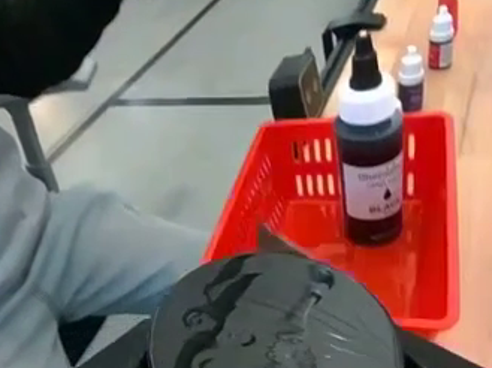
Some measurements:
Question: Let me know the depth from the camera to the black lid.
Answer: 8.0 centimeters

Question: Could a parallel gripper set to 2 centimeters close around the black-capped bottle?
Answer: no

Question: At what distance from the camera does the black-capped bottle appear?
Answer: 24.5 centimeters

